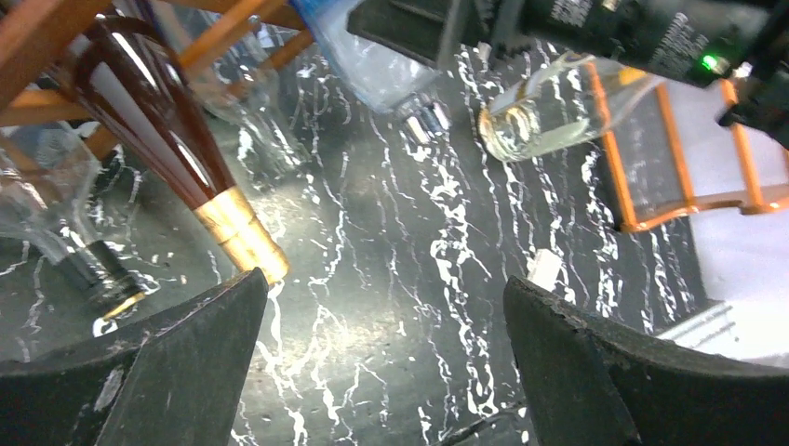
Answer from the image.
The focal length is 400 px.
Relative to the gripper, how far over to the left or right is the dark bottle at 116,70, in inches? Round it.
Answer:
Left by 5 inches.
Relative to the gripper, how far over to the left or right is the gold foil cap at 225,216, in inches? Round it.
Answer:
Left by 4 inches.
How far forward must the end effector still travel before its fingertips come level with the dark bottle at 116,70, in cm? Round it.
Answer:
11 centimetres.
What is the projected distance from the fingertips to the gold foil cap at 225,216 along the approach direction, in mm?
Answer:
70 millimetres.
